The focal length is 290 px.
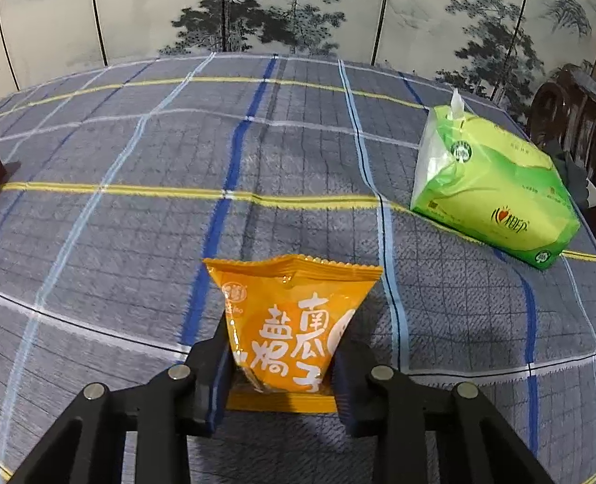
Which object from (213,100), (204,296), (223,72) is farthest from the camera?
(223,72)

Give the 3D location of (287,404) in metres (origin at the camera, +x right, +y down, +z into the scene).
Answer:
(-0.003, 0.063, 0.100)

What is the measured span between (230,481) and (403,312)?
0.381ft

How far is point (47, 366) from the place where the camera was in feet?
0.336

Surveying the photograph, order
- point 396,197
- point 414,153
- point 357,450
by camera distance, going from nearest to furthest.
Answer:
1. point 357,450
2. point 396,197
3. point 414,153

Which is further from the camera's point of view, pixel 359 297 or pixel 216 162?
pixel 216 162

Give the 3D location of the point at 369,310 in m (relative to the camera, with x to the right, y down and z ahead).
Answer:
(0.036, 0.034, 0.140)

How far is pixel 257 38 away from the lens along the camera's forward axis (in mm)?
729

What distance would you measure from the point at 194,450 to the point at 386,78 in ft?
1.552

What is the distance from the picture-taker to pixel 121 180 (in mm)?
191

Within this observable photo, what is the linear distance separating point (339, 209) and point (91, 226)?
0.553 ft

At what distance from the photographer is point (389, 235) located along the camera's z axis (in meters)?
0.170

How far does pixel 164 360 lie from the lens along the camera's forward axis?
0.119 metres

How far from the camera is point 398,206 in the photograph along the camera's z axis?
0.584 ft

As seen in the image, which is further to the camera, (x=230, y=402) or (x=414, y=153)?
(x=414, y=153)

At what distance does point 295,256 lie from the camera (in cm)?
10.7

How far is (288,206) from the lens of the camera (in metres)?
0.187

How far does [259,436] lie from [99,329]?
9.8 cm

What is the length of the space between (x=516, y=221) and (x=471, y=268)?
0.157 ft

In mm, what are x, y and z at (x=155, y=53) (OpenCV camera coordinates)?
(-472, -647, 746)

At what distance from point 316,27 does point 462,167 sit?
828 mm

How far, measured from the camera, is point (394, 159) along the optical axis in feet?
0.778

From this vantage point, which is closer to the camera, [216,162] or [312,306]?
[312,306]
